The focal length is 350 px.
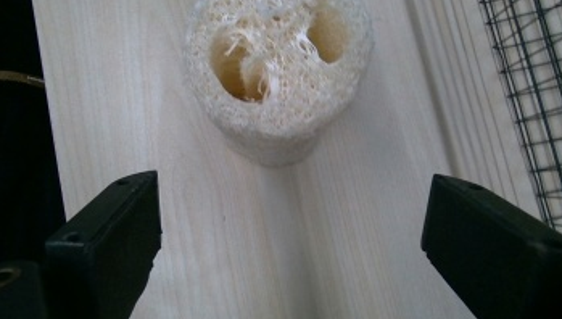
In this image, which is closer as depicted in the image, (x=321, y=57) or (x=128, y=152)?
(x=321, y=57)

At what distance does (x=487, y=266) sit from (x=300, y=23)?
0.270 ft

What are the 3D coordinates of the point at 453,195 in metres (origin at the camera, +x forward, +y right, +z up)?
(0.087, 0.041, -0.009)

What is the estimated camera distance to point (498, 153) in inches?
7.39

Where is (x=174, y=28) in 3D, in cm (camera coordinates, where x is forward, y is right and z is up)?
(19.4, -6.0, 7.4)

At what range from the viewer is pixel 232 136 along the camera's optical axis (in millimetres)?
123

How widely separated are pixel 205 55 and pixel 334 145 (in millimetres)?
98

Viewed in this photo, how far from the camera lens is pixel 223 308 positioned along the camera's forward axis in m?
0.178

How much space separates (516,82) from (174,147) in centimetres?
18.4

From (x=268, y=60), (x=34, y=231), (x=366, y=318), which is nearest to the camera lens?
(x=268, y=60)

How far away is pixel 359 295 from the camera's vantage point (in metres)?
0.179

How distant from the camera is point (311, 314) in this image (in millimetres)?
178

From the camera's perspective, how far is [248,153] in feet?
0.581

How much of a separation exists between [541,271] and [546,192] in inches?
5.88

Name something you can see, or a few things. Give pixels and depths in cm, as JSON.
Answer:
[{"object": "loofah", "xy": [279, 60], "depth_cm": 11.0}, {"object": "basket", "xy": [553, 74], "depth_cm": 19.2}]

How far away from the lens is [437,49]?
0.194 metres

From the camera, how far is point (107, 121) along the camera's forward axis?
7.41 inches

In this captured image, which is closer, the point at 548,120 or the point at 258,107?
the point at 258,107
